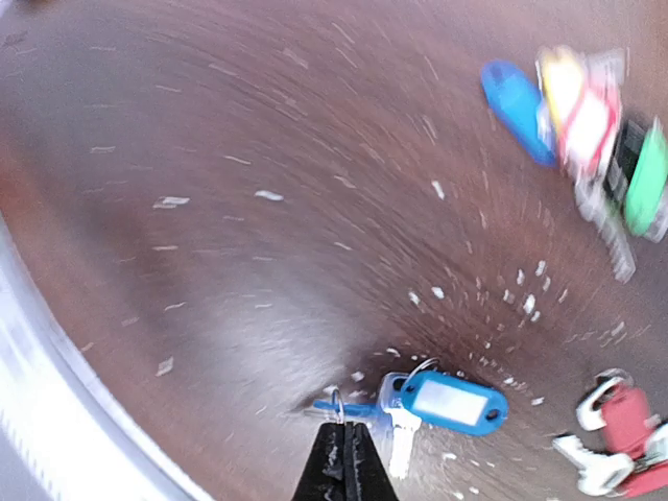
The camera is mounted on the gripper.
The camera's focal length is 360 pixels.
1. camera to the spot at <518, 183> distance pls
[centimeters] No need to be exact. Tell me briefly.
I'd estimate 13 centimetres.
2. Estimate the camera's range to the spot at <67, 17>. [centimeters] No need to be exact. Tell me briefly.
Its depth is about 19 centimetres.
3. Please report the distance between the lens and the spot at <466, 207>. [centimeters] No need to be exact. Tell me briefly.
It's about 14 centimetres away.
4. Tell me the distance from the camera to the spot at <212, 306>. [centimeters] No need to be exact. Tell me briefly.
It's about 15 centimetres away.
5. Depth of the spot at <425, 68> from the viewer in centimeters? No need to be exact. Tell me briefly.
14 centimetres from the camera.
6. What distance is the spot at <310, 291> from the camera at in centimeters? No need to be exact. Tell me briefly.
Roughly 15 centimetres.
